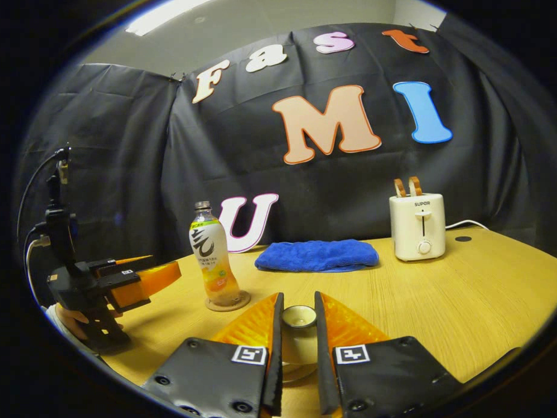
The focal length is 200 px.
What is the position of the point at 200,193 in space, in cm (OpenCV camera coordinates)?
(-46.5, -10.7, 108.5)

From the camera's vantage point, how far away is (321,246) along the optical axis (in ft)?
1.932

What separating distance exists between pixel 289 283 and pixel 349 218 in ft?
1.450

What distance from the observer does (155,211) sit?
109.5cm

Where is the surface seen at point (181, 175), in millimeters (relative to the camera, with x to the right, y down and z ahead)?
(-645, -248, 1148)

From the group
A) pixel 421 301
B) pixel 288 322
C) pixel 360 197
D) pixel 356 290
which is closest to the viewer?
pixel 288 322

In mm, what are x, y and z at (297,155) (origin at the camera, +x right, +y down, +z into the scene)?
(79, -262, 796)

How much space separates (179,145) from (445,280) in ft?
4.894

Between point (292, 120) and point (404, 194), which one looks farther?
point (292, 120)

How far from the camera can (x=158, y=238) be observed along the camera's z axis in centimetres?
109.2

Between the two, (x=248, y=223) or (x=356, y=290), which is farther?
(x=248, y=223)

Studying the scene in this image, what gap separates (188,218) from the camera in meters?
1.152

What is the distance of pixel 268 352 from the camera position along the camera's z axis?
0.062 metres

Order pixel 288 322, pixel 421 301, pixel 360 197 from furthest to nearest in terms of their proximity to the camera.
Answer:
pixel 360 197 > pixel 421 301 > pixel 288 322

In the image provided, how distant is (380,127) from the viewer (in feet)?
2.039

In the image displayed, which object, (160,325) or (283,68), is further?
(283,68)

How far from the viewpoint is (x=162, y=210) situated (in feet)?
3.901

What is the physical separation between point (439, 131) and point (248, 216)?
96.5 centimetres

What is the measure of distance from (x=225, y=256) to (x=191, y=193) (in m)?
0.923

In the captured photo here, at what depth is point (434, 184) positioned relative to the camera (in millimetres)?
532

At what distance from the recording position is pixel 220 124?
98.0 centimetres

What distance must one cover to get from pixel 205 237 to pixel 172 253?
1112 mm

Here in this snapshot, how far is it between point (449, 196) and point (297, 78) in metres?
0.894
